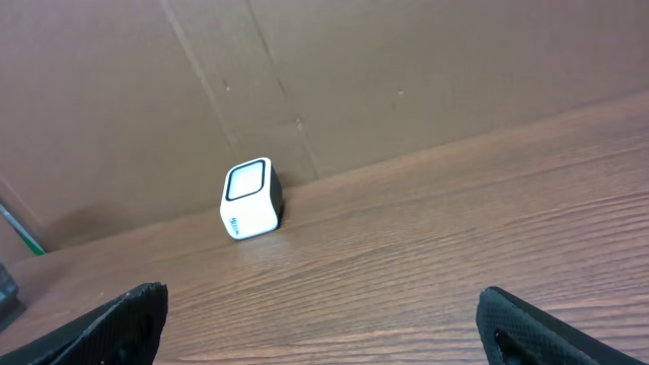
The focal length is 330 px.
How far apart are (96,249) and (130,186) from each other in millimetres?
167

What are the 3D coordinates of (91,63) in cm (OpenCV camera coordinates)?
(-44.0, -22.6, 62.3)

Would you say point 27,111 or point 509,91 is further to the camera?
point 27,111

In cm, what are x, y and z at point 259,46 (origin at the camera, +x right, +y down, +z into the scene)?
(-10.7, -23.1, 56.0)

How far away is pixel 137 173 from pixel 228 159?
0.23 m

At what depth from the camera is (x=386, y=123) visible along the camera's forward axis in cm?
58.9

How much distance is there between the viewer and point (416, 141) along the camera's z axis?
59.6cm

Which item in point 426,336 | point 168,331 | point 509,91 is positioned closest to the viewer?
point 426,336

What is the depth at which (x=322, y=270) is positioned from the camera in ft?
1.33

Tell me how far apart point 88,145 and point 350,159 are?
1.887 feet

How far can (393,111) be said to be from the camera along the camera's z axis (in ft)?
1.89

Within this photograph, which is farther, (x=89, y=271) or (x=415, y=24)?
(x=89, y=271)

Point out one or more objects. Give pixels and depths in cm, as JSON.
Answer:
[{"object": "scanner", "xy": [249, 199], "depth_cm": 52.6}, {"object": "brown cardboard wall", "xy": [354, 70], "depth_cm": 55.6}]

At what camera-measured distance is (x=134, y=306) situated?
0.265 ft

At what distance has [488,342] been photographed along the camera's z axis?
0.09m

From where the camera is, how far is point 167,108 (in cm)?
64.4

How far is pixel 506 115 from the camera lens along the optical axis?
55.0 centimetres

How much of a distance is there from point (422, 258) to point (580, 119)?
1.213 ft
